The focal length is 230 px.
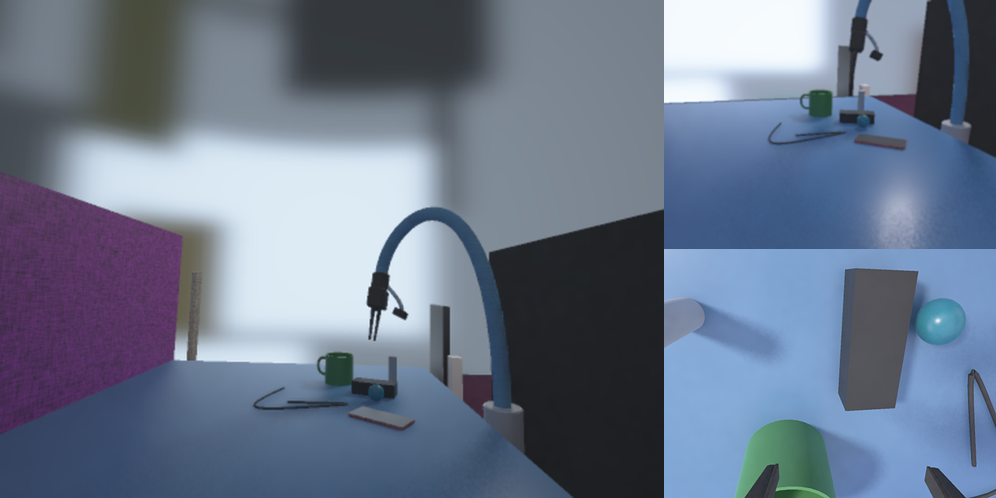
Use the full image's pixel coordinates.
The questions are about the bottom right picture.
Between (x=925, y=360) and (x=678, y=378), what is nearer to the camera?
(x=678, y=378)

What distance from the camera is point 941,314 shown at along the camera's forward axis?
0.627ft

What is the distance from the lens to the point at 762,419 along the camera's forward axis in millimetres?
245

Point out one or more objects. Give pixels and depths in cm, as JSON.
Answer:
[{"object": "ball", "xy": [940, 321], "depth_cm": 19.2}, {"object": "block", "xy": [874, 336], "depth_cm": 19.0}, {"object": "mug", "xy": [792, 459], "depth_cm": 19.8}]

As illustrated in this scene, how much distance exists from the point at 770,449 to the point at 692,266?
0.548 feet

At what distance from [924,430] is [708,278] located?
0.287 meters

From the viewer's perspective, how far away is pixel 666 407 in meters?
0.223

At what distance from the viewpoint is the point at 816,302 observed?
0.679ft

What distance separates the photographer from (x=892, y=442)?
289 mm

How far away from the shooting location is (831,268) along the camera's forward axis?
19.8 cm

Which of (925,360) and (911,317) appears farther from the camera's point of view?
(925,360)

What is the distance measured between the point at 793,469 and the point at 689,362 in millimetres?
136

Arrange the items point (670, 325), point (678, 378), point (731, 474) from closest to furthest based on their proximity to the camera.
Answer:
point (670, 325) < point (678, 378) < point (731, 474)

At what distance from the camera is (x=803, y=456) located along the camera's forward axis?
20.4cm

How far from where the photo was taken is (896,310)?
0.185 metres

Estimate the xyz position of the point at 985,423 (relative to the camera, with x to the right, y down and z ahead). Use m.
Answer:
(0.207, 0.067, 0.303)

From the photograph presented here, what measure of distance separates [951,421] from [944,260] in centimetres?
19.3

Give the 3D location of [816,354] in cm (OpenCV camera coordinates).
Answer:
(-1.3, -1.9, 22.7)
